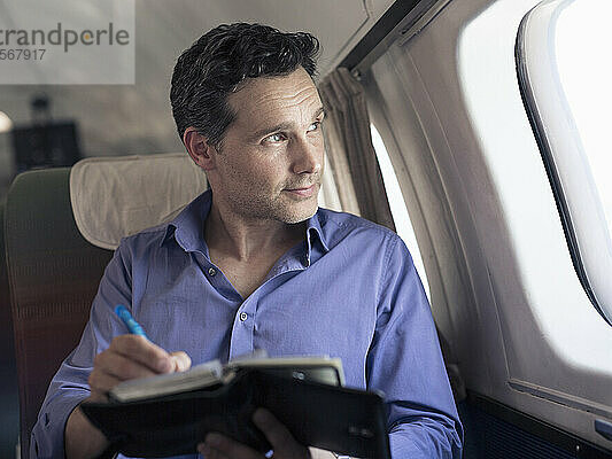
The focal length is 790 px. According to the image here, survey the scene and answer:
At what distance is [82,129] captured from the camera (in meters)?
2.16

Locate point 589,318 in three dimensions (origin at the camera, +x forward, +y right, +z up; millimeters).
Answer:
(1618, 578, -181)

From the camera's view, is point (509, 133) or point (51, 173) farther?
point (51, 173)

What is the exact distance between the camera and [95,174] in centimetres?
215

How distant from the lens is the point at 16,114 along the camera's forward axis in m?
2.14

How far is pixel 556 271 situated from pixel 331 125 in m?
0.82

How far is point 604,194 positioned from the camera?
5.24 ft

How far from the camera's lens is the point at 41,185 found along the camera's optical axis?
2129 millimetres

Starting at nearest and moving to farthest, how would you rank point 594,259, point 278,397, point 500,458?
point 278,397, point 594,259, point 500,458

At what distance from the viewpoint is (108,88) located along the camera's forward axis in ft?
7.09

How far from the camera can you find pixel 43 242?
2.12 metres

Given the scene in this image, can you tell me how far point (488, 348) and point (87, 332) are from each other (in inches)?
38.0

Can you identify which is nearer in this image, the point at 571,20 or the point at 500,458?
the point at 571,20

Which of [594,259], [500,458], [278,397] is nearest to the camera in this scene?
[278,397]

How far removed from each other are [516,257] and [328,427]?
29.5 inches

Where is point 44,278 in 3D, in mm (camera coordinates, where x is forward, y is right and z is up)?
(2112, -696, -130)

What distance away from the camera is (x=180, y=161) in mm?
2180

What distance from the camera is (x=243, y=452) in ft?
4.44

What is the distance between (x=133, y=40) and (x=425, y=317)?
1115 millimetres

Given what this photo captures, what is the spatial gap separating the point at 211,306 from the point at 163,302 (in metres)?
0.12

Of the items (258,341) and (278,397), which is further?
(258,341)

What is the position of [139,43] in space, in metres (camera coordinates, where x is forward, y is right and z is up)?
(2.18, -0.46, 0.51)

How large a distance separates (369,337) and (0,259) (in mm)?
1054
